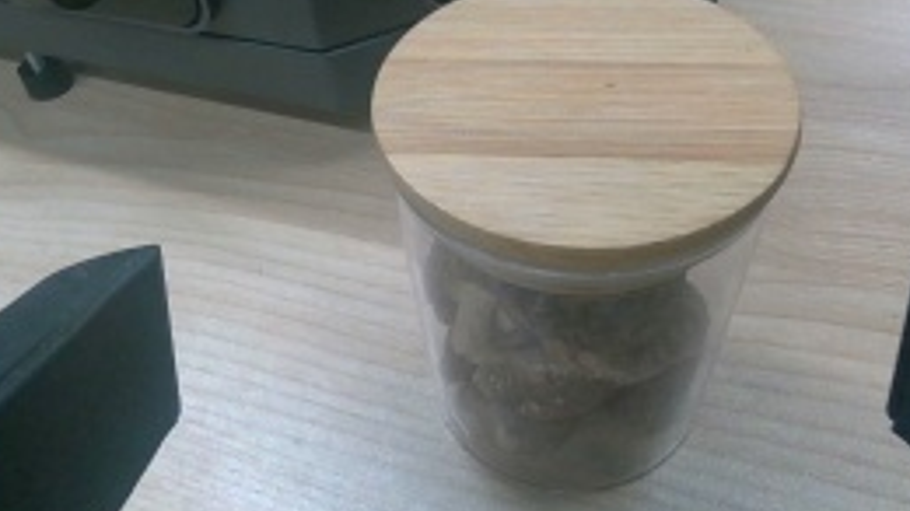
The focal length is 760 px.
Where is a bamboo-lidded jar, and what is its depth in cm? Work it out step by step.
Pixel: (586, 106)
Edge pixels: (413, 269), (780, 181)
Apparent size = sqrt((780 - 413)**2 + (269 - 181)**2) = 377 px
True size ~ 5.4 cm
Depth = focal length * true size / apparent size = 760 * 5.4 / 377 = 10.9 cm
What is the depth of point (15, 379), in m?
0.064
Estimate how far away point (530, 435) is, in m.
0.138
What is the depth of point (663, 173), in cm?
10.0
